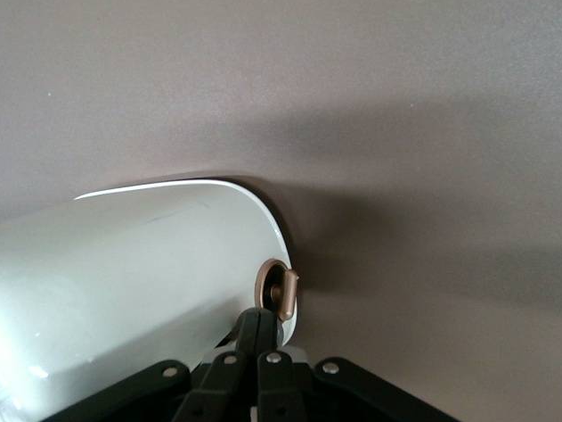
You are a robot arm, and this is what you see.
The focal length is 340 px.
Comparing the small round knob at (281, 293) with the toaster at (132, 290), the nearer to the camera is the toaster.
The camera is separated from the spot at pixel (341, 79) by 19.4 cm.
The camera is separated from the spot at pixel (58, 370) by 10.6 cm.
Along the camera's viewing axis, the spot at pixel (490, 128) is 16.9 cm out.
